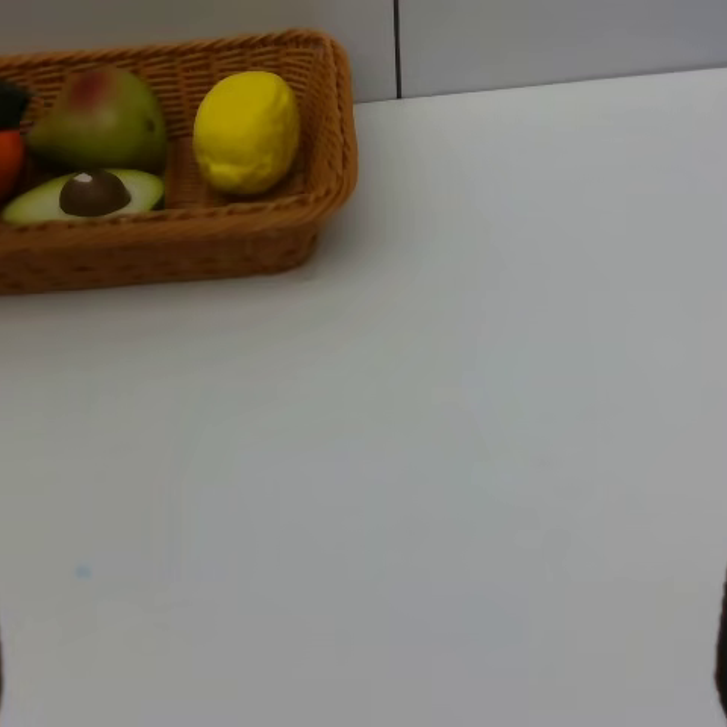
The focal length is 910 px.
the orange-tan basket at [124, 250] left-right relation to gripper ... Left.
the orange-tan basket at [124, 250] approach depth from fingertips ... 40.5 cm.
